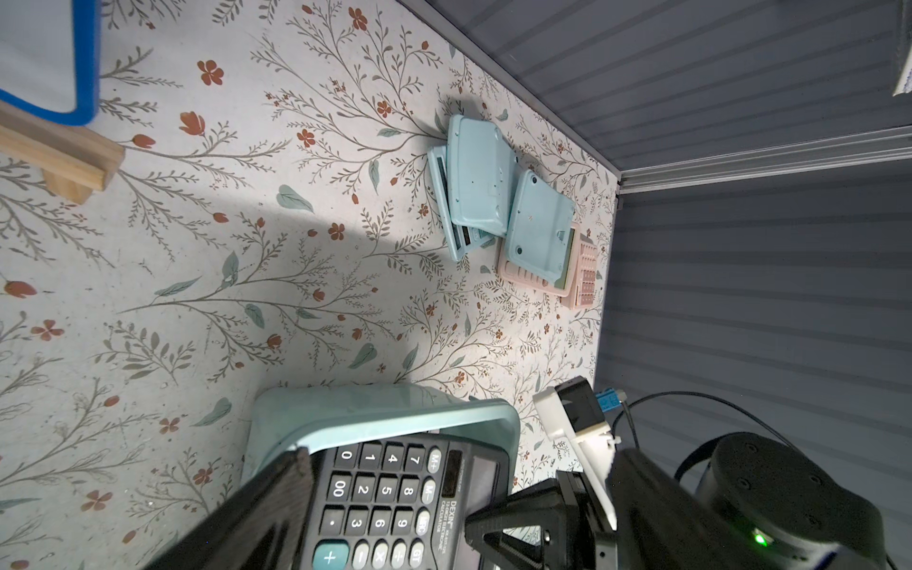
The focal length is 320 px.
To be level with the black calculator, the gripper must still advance 8 centimetres.
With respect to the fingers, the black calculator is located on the left.
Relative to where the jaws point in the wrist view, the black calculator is 14 centimetres down.
